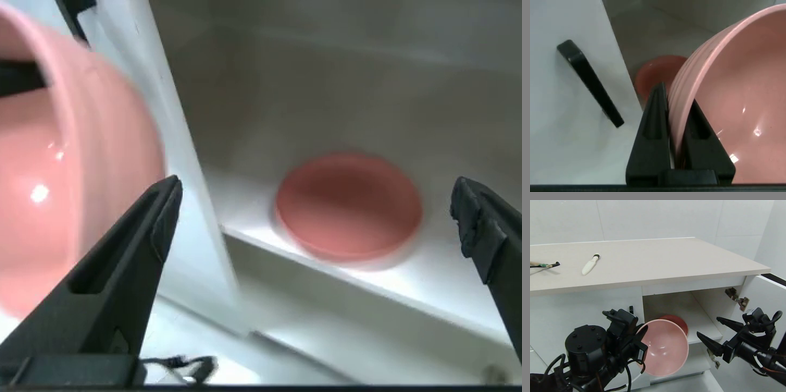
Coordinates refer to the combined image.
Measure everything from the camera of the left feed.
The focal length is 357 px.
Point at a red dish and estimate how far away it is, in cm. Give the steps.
Pixel: (348, 207)
Edges: (274, 210), (422, 210)
Apparent size = 422 - 274 = 148 px
True size ≈ 16.0 cm
Distance = focal length × true size / apparent size = 357 × 16.0 / 148 = 38.6 cm
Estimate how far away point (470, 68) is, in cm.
58.3
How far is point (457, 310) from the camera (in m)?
0.331
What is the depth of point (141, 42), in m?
0.246
